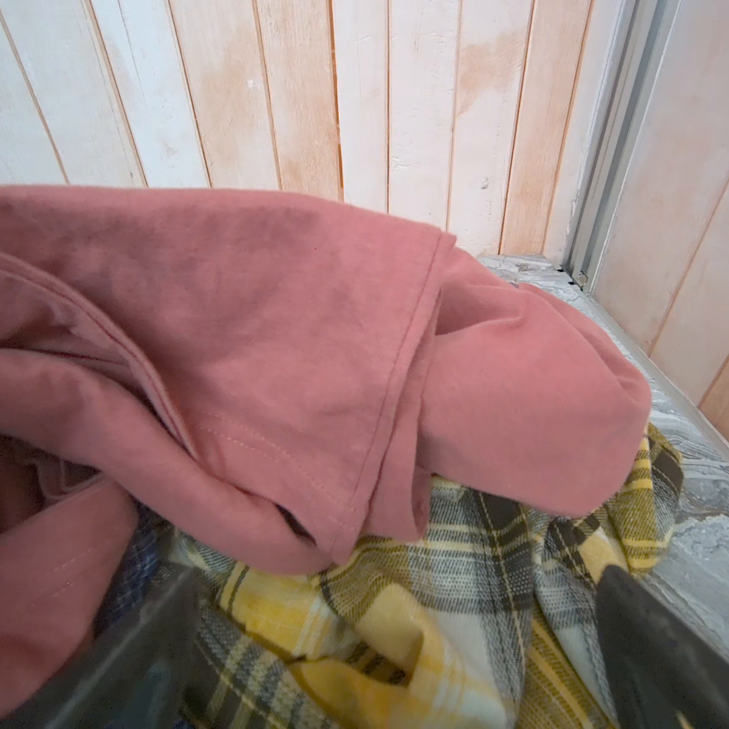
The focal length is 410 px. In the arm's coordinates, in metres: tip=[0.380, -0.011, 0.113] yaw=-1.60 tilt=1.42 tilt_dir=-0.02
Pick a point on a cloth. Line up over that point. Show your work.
Cloth: pixel (446, 631)
Spot straight below the gripper: (401, 680)
Error right in the picture: about 0.015 m
Error up in the picture: about 0.011 m
Picture right, in the arm's axes = (cos(yaw), sin(yaw)) = (cos(-1.60), sin(-1.60)) = (-0.029, -1.000)
Picture up, in the arm's axes = (-sin(yaw), cos(yaw)) = (1.000, -0.029)
Move = error right * picture right + error up * picture up = 0.015 * (-0.029, -1.000) + 0.011 * (1.000, -0.029) = (0.011, -0.015) m
Target = tip + move = (0.380, -0.011) + (0.011, -0.015) = (0.391, -0.026) m
Length of the move = sqrt(0.011^2 + (-0.015)^2) = 0.019 m
Lined up before the move (within 0.02 m)? 0.019 < 0.02, so yes
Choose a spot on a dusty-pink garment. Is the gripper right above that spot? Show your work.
Dusty-pink garment: pixel (268, 353)
Spot straight below the gripper: (401, 680)
Error right in the picture: about -0.041 m
Error up in the picture: about 0.058 m
Picture right, in the arm's axes = (cos(yaw), sin(yaw)) = (cos(-1.60), sin(-1.60)) = (-0.029, -1.000)
Picture up, in the arm's axes = (-sin(yaw), cos(yaw)) = (1.000, -0.029)
Move = error right * picture right + error up * picture up = -0.041 * (-0.029, -1.000) + 0.058 * (1.000, -0.029) = (0.059, 0.039) m
Target = tip + move = (0.380, -0.011) + (0.059, 0.039) = (0.439, 0.028) m
Length of the move = sqrt(0.059^2 + 0.039^2) = 0.071 m
Lined up (within 0.02 m)? 0.071 >= 0.02, so no
